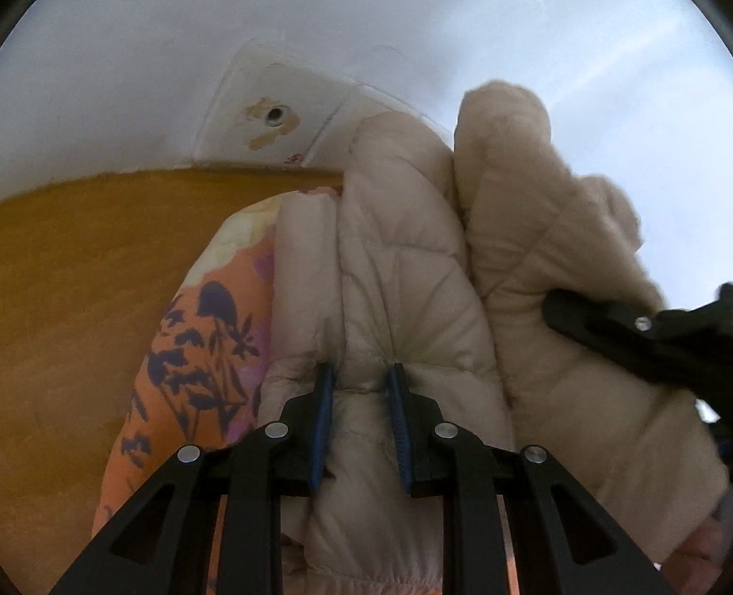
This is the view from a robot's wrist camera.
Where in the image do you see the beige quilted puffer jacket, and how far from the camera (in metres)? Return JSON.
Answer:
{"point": [404, 278], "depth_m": 0.131}
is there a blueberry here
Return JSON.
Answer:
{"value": false}
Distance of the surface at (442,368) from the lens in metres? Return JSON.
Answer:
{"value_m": 0.119}
